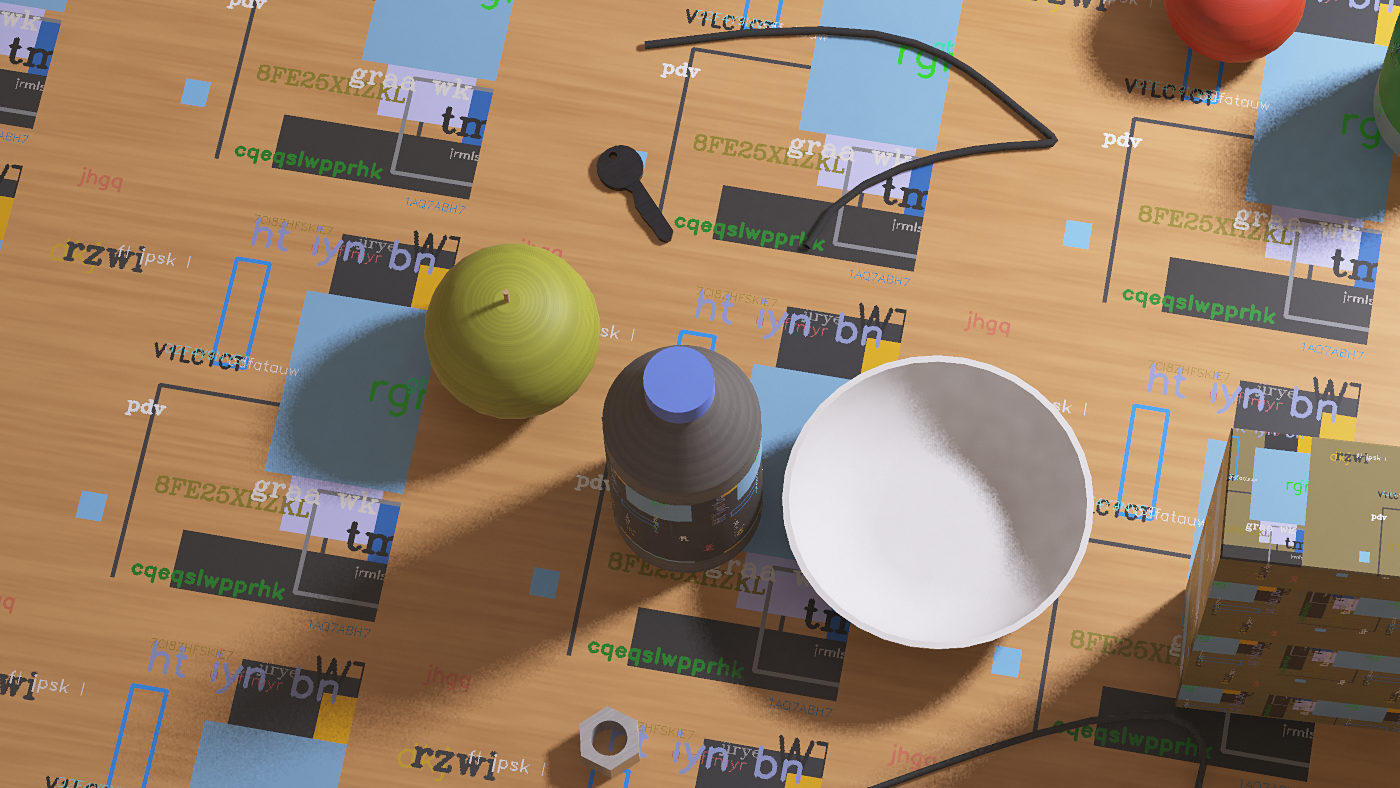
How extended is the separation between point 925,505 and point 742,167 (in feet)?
0.622

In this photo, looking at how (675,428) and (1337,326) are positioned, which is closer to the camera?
(675,428)

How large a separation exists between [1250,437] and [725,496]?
24.6 centimetres

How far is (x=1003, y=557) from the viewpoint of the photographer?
1.849 metres

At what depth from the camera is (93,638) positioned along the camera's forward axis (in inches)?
72.81

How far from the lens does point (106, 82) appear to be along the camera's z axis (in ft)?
6.395

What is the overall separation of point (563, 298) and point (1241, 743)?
0.361 m

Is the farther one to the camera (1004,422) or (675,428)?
(1004,422)

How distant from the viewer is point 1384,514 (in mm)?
1639

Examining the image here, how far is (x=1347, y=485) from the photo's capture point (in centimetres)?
164.3

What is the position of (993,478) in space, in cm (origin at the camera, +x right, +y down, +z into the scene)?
(13.4, 3.8, 186.3)

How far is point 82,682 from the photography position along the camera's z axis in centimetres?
184.2

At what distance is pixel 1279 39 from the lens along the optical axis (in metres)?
1.905

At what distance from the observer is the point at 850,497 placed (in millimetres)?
1859

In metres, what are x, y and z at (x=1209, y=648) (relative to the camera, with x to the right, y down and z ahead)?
(0.217, 0.108, 1.743)

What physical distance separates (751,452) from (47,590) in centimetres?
33.9
